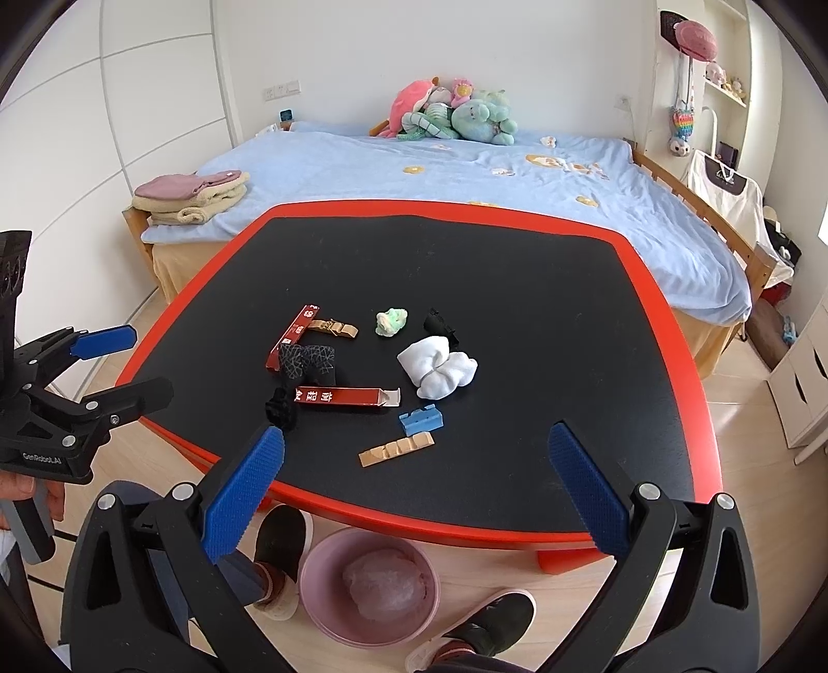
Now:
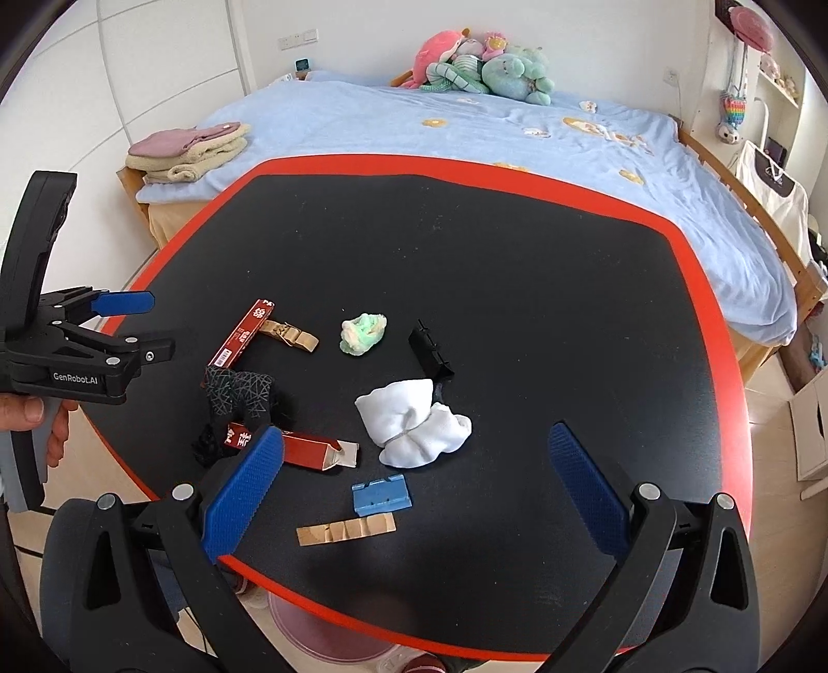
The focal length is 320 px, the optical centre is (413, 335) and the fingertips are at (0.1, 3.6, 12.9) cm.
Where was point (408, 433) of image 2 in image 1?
[437, 369]
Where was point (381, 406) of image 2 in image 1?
[417, 353]
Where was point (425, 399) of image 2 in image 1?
[445, 348]
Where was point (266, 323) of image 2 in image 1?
[313, 322]
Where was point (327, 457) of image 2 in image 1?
[380, 397]
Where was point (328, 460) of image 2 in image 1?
[380, 399]
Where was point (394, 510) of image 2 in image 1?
[432, 430]
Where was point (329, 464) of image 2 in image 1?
[381, 403]
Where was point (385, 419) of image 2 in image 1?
[421, 361]
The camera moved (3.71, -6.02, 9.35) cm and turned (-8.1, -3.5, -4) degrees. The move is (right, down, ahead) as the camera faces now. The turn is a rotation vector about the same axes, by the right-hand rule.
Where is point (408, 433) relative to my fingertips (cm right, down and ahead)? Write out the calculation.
In image 1: (437, 369)
Lens distortion: small
With the camera's turn undone = (437, 369) rotated by (8.1, 3.5, 4) degrees = (456, 326)
Disparity in y = 326 - 433 = -107 px
Pixels from centre = 326 - 335 = -9 px
Depth = (focal length * move down - pixels from centre * move ahead) / disparity = (320 * (-6.02) - (-9) * 9.35) / (-107) = (-1926.4 - (-84.15)) / (-107) = -1842.25 / (-107) = 17.2 cm
Right of the camera: about -0.3 cm
Down from the camera: about 5.5 cm
Offset = (right, down, depth) - fingertips = (-0.3, 5.5, 17.2) - (0.1, 3.6, 12.9) = (-0.4, 1.9, 4.3) cm
Between the fingers? no
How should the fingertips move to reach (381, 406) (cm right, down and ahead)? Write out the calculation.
In image 1: (417, 353)
Lens distortion: small
With the camera's turn undone = (417, 353) rotated by (8.1, 3.5, 4) degrees = (437, 309)
Disparity in y = 309 - 406 = -97 px
Pixels from centre = 309 - 335 = -26 px
Depth = (focal length * move down - pixels from centre * move ahead) / disparity = (320 * (-6.02) - (-26) * 9.35) / (-97) = (-1926.4 - (-243.1)) / (-97) = -1683.3 / (-97) = 17.4 cm
Right of the camera = (x - centre x) * depth / focal length = (381 - 413) * 17.4 / 320 = -1.7 cm
Down from the camera = (y - centre y) * depth / focal length = (406 - 335) * 17.4 / 320 = 3.9 cm
Offset = (right, down, depth) - fingertips = (-1.7, 3.9, 17.4) - (0.1, 3.6, 12.9) = (-1.8, 0.3, 4.5) cm
Between the fingers? no
